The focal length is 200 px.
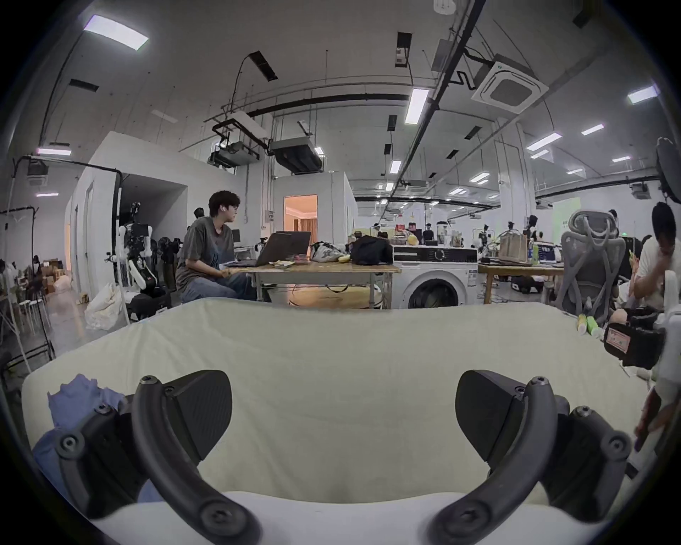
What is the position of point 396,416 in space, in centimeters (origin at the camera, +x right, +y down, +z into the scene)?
(9.5, 24.5, 28.2)

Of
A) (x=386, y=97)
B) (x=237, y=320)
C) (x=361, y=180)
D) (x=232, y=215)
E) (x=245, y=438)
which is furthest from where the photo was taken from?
(x=361, y=180)

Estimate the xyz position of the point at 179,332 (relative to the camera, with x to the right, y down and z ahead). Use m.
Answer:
(-0.537, 0.199, 0.512)

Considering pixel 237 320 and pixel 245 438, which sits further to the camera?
pixel 237 320

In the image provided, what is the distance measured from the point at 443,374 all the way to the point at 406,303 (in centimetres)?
86.0

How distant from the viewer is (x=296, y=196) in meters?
5.979

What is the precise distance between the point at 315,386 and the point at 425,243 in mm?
1212

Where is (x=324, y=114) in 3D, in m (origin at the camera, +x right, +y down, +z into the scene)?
(-0.510, -5.005, 5.069)

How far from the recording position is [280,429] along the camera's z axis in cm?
24.8

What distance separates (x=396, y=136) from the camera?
632.2cm

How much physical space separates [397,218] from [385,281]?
695.0cm

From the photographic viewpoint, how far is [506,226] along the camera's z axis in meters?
4.788

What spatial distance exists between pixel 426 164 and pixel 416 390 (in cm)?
911.7

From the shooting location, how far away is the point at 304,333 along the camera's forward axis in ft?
2.050

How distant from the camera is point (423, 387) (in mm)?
350

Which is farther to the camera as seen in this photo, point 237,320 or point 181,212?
point 181,212

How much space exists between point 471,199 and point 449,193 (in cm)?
101.1

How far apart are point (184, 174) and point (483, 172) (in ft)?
29.362

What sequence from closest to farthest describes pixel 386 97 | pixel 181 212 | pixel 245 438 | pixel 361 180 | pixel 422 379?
pixel 245 438, pixel 422 379, pixel 386 97, pixel 181 212, pixel 361 180

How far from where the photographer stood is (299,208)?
6.524m

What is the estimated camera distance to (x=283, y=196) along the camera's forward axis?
600.0cm

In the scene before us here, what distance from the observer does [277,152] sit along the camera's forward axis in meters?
4.508

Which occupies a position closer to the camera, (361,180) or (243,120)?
(243,120)
